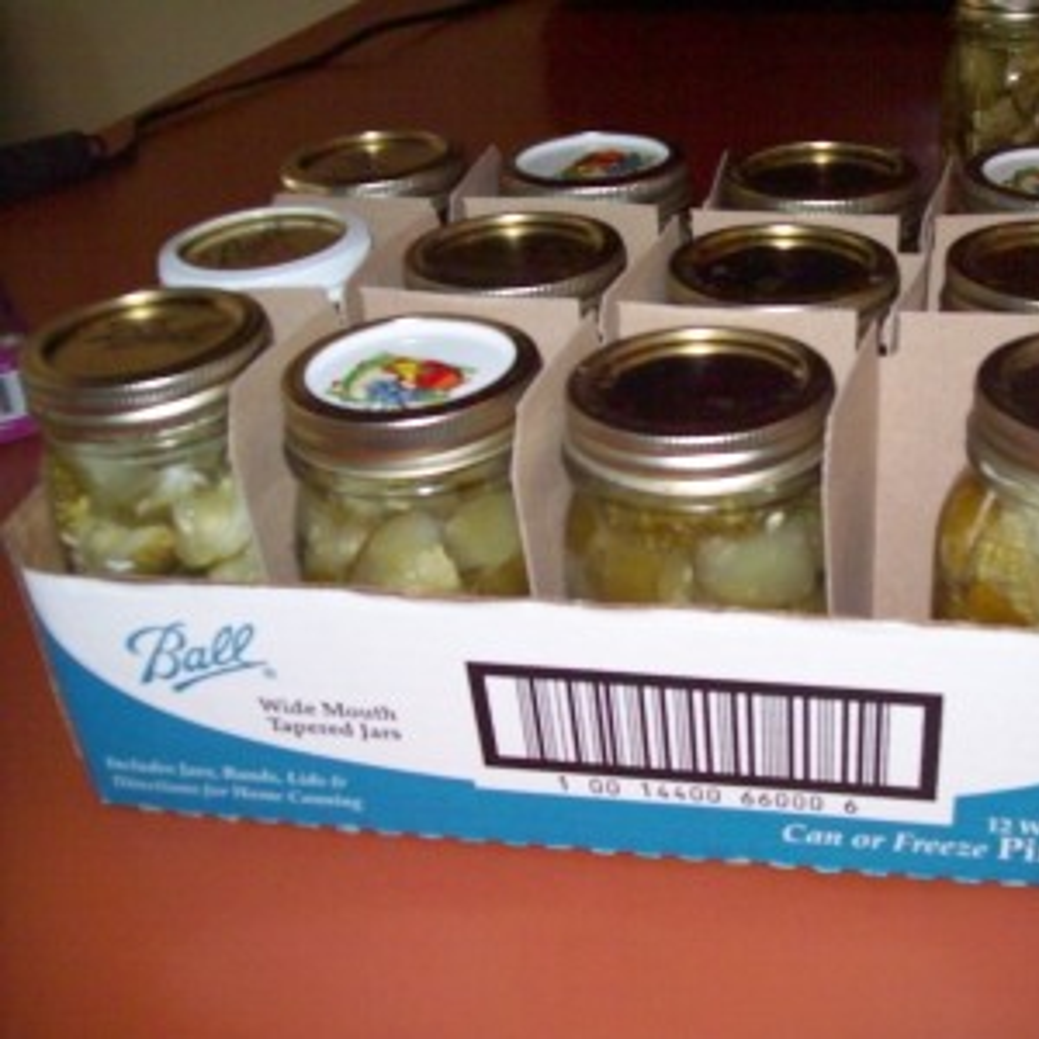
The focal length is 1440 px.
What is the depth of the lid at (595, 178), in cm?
58.9
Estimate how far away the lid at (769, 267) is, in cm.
48.9
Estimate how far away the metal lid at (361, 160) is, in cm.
59.8
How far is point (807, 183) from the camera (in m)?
0.56
